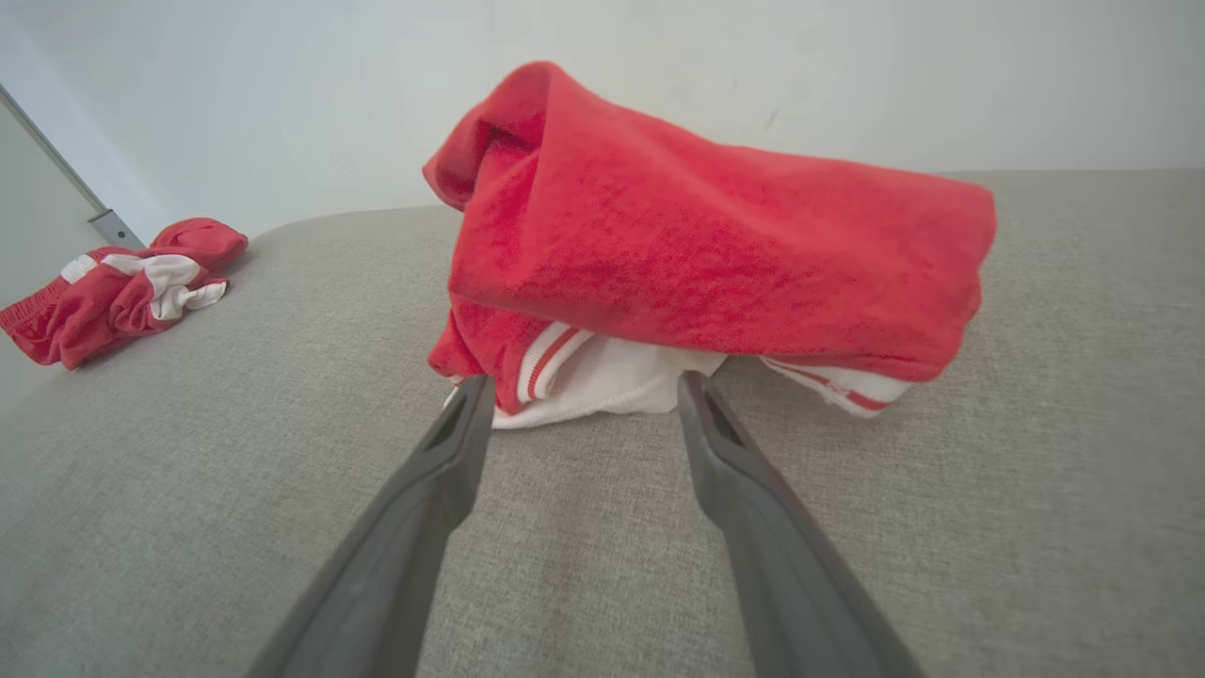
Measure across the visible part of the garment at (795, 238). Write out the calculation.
Actual span ≈ 12.9 cm
Opposite edges: (456, 247), (994, 234)
Apparent span = √((994 - 456)² + (247 - 234)²) = 538 px
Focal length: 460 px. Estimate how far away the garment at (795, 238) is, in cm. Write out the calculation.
Distance from the camera = focal length · actual span / apparent span = 460 · 12.9 / 538 = 11.0 cm
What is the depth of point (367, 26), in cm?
49.4
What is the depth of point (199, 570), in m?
0.172
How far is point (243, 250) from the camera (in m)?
0.432
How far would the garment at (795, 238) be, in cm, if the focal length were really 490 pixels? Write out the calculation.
Distance from the camera = focal length · actual span / apparent span = 490 · 12.9 / 538 = 11.7 cm
